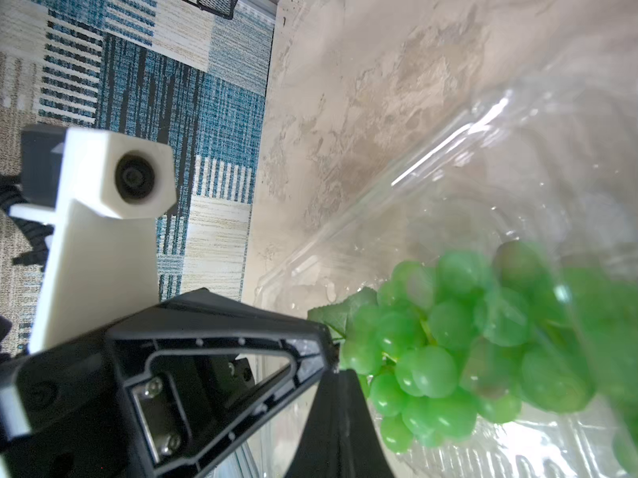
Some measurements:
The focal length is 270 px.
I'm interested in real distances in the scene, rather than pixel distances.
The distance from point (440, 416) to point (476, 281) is 5.5 cm.
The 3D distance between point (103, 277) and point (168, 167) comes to 5.3 cm.
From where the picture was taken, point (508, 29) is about 14.2 cm away.
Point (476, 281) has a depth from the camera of 10.0 cm.
